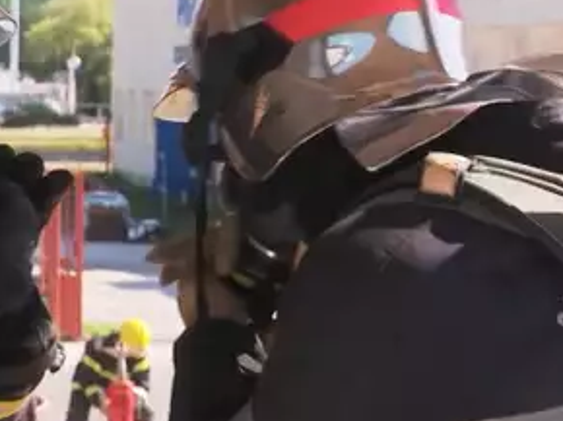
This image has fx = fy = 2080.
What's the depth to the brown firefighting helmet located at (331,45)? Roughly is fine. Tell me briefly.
The depth of the brown firefighting helmet located at (331,45) is 2.00 meters.
